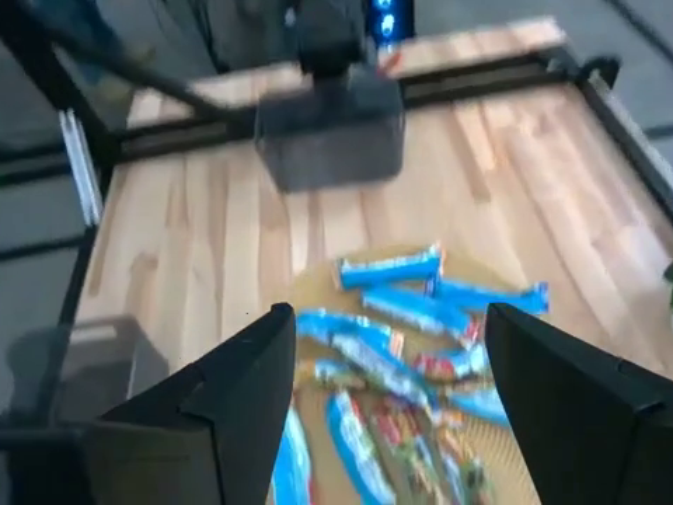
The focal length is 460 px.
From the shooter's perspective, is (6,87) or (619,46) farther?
(6,87)

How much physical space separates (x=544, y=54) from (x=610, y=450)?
0.769m

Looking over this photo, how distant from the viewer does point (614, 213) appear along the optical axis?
52.9 centimetres

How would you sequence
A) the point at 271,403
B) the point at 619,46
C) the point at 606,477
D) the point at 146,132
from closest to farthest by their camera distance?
the point at 606,477, the point at 271,403, the point at 146,132, the point at 619,46

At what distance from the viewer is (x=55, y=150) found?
0.755 meters

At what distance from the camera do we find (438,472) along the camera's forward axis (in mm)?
398

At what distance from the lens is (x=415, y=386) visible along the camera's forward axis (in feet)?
1.361

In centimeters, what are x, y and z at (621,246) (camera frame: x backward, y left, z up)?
(-50.3, -32.6, 0.7)

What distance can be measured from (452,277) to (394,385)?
154 mm

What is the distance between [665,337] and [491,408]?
0.650 ft

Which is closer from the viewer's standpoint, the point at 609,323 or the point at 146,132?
the point at 609,323

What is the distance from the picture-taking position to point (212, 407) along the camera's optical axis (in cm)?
6.1

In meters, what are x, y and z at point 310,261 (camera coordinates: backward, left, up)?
(-0.561, 0.031, -0.011)

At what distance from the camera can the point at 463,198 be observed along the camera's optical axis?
579 millimetres

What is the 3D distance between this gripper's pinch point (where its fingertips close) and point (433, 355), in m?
0.357

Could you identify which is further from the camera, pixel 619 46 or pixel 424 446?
pixel 619 46

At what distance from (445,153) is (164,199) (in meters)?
0.404

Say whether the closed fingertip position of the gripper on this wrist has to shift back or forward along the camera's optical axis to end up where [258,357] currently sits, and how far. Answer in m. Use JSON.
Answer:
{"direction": "back", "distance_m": 0.032}

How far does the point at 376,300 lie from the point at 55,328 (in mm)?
328

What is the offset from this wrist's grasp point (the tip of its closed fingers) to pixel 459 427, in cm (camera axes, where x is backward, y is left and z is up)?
(-30.3, -9.7, -14.2)

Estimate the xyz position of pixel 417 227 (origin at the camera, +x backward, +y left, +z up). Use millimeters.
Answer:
(-565, -101, 31)

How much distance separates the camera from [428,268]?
50.2 centimetres

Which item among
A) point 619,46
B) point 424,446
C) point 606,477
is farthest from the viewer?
point 619,46

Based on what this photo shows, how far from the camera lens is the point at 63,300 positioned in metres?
0.594

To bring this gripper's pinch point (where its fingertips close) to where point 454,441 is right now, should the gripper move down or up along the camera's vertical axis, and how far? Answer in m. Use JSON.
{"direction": "down", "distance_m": 0.147}

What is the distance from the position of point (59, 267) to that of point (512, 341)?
2.341 feet

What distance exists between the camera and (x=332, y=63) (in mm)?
623
